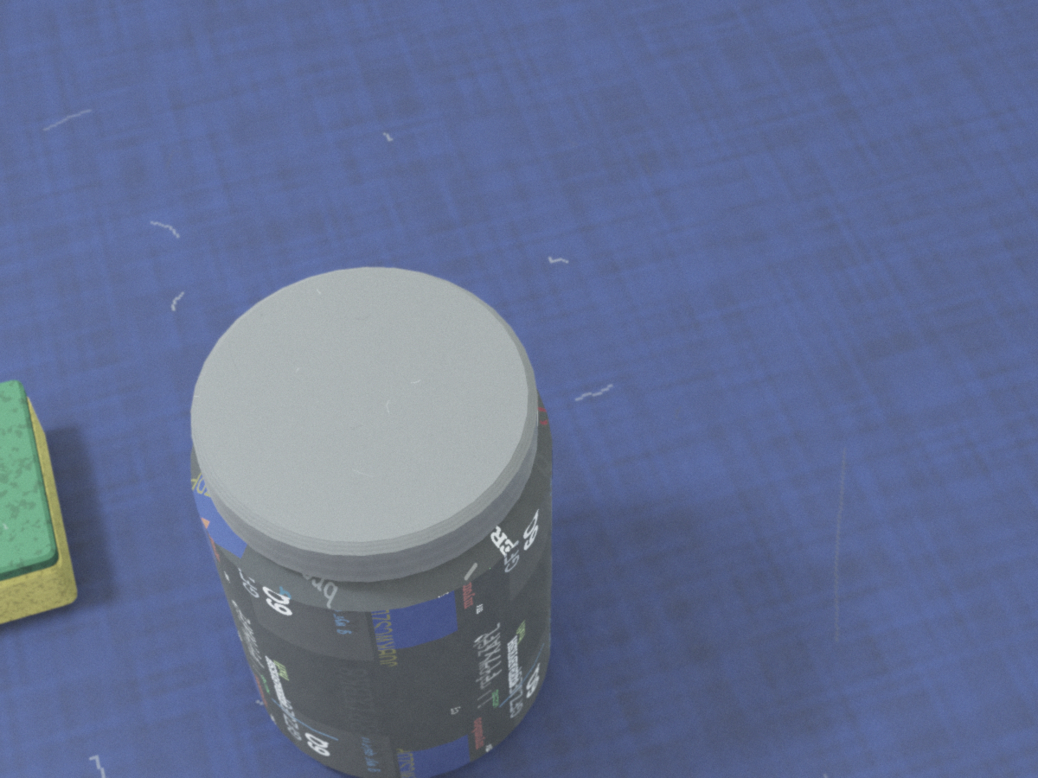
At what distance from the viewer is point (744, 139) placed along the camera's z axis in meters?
0.553

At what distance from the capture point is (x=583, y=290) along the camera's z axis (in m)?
0.519

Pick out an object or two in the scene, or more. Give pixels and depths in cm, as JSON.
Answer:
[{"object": "jar", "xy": [380, 517], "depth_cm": 33.9}]

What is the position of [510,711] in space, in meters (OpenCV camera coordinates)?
(-0.002, 0.080, 0.423)

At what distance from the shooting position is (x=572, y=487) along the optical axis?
1.576 feet

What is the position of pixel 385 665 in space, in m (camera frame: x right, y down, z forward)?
(-0.029, 0.060, 0.371)

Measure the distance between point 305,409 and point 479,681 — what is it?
0.272ft

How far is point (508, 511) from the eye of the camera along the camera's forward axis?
354 millimetres

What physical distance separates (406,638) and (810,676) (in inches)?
5.25

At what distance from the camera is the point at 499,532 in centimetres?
35.6

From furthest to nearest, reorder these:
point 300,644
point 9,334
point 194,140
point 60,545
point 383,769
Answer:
point 194,140 → point 9,334 → point 60,545 → point 383,769 → point 300,644

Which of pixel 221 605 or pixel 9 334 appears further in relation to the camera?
pixel 9 334

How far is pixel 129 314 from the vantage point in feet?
1.694

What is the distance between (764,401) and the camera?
49.6cm

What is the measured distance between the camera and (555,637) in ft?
1.490

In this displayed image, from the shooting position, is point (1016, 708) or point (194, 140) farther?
point (194, 140)

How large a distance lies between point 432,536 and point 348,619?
3.0 centimetres

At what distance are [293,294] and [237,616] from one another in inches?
3.01
